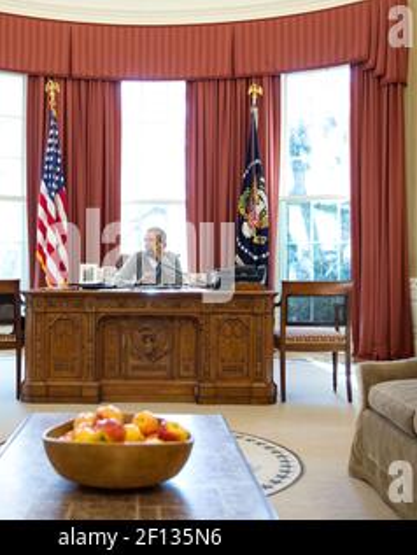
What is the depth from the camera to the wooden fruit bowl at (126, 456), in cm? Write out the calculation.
Edges: (43, 447), (192, 450)
Physical span parallel to the image plane: about 37.5 cm
Apparent span = sqrt((192 - 43)^2 + (450 - 447)^2) = 149 px
Focal length: about 670 px
Depth = focal length * physical span / apparent span = 670 * 37.5 / 149 = 168.6 cm
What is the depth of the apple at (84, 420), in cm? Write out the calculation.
Edges: (73, 421), (96, 418)
Physical span parallel to the image plane: about 6.6 cm
Apparent span = sqrt((96 - 73)^2 + (421 - 418)^2) = 23 px
Depth = focal length * physical span / apparent span = 670 * 6.6 / 23 = 192.3 cm
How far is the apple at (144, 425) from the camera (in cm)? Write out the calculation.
Edges: (138, 412), (156, 434)
Physical span parallel to the image plane: about 7.9 cm
Apparent span = sqrt((156 - 138)^2 + (434 - 412)^2) = 28 px
Depth = focal length * physical span / apparent span = 670 * 7.9 / 28 = 189.0 cm
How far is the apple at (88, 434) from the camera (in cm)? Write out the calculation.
Edges: (72, 436), (104, 436)
Physical span parallel to the image plane: about 8.0 cm
Apparent span = 104 - 72 = 32 px
Depth = focal length * physical span / apparent span = 670 * 8.0 / 32 = 167.5 cm
